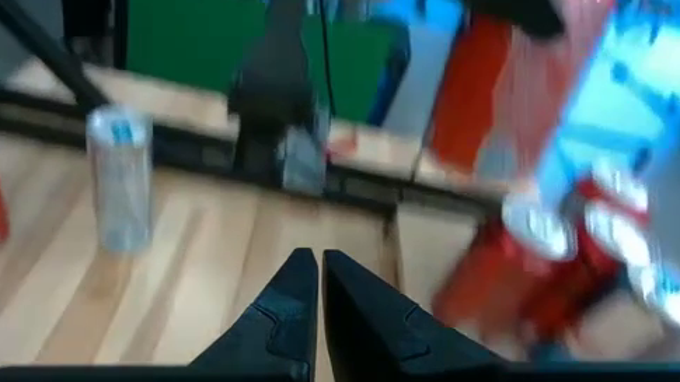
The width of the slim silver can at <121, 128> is 5 centimetres.
